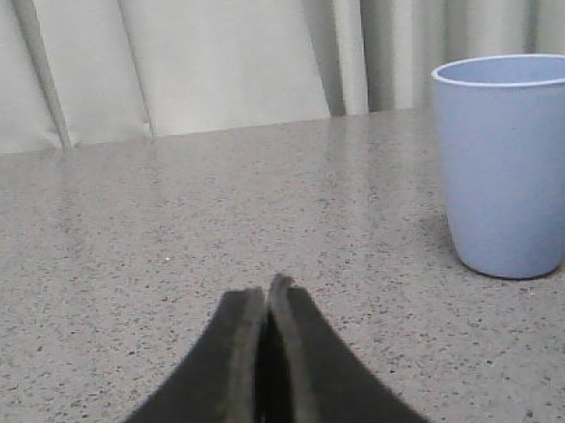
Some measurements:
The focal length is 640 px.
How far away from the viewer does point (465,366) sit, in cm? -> 27.4 cm
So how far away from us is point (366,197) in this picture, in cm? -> 46.4 cm
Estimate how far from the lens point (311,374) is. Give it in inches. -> 3.4 in
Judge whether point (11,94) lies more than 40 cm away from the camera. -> yes
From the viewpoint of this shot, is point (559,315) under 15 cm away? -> no
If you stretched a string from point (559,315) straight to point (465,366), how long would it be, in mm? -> 62 mm
